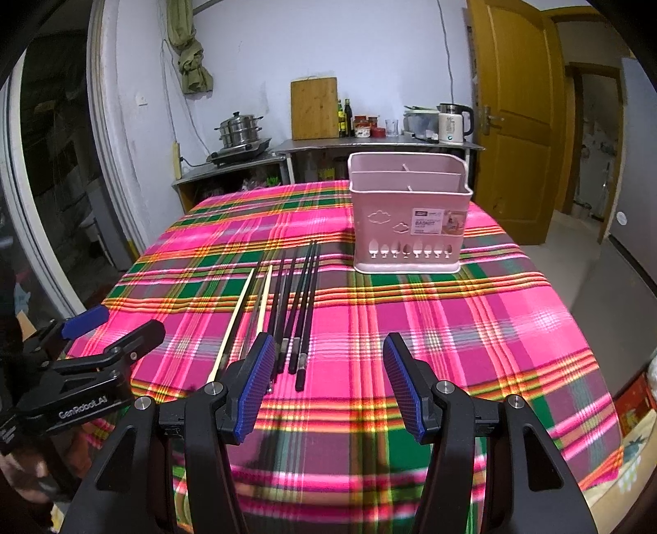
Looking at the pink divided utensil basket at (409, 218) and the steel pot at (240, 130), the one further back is the steel pot.
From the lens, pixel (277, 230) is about 0.452 m away.
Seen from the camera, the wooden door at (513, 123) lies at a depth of 1.029 m.
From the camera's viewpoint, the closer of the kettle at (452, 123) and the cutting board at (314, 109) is the kettle.
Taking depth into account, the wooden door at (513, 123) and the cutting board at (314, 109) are 1.308 m apart.
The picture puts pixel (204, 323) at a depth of 0.285 m.
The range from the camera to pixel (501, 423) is 0.059 m.
